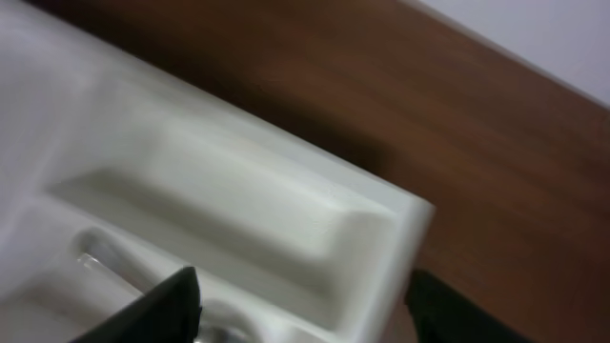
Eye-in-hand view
The spot at pixel <55, 287> appears at a camera distance of 0.247m.
The depth at the spot at pixel <252, 156> is 0.270m.
The camera sees the spot at pixel <317, 121> at a depth of 0.283m.
Along the camera's viewing axis, the spot at pixel <288, 261> is 0.262m out.
Relative to the camera, the spot at pixel <211, 319> sits at a depth of 0.252m.
